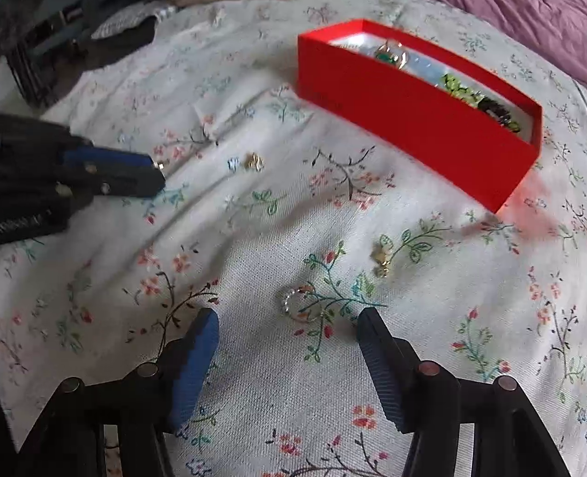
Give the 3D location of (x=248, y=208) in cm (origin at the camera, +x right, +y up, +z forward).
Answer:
(-2.5, 1.7, 15.6)

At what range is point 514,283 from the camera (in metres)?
0.12

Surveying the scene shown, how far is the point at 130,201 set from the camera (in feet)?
0.50

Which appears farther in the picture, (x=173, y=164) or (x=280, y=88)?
(x=280, y=88)

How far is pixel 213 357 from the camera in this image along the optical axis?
107 mm

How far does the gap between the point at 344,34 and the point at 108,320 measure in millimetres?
275

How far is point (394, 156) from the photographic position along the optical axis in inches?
6.76

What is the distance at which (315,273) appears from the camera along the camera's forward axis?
0.13 metres

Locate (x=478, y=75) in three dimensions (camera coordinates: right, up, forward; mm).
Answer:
(154, 135, 169)

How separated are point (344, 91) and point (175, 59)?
0.26 metres

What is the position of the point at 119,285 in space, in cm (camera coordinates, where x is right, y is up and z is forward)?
(-9.2, -2.4, 12.7)

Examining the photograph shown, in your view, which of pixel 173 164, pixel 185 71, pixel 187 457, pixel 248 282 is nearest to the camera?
pixel 187 457

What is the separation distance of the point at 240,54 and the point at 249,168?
189 millimetres

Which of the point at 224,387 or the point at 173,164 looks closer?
the point at 224,387

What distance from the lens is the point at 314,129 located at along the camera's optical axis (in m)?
0.19

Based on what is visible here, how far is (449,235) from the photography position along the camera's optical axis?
141 mm

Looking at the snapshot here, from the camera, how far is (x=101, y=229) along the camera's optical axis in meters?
0.14

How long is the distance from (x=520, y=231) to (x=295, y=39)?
0.31 metres

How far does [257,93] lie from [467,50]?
305 mm

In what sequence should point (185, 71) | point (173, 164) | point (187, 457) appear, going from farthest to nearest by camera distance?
point (185, 71) > point (173, 164) > point (187, 457)

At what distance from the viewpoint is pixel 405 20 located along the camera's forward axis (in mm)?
293

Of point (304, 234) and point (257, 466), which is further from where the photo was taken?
point (304, 234)

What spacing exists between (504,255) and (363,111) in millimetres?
134
